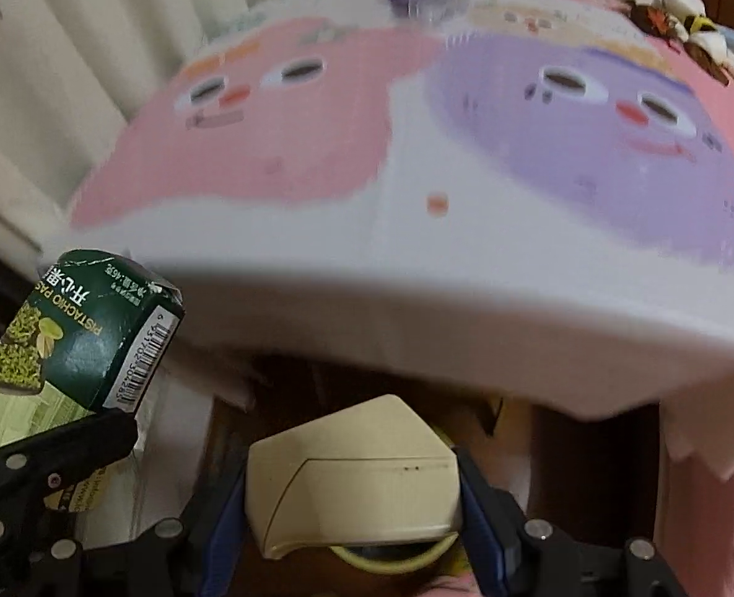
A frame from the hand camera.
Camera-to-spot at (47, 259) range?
27.3 centimetres.
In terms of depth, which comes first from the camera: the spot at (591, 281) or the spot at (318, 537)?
The spot at (318, 537).
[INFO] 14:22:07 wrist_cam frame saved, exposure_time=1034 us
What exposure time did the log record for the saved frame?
The log recorded an exposure time of 1034 us.
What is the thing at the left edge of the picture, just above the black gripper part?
A pistachio product package
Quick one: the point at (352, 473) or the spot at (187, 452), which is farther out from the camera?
The spot at (187, 452).
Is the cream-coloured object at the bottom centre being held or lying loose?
Held between the gripper's jaws
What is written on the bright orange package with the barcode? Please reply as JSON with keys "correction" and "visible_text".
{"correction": "The package with the barcode is dark green, not bright orange", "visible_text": "PISTACHIO PAS... and Chinese characters"}
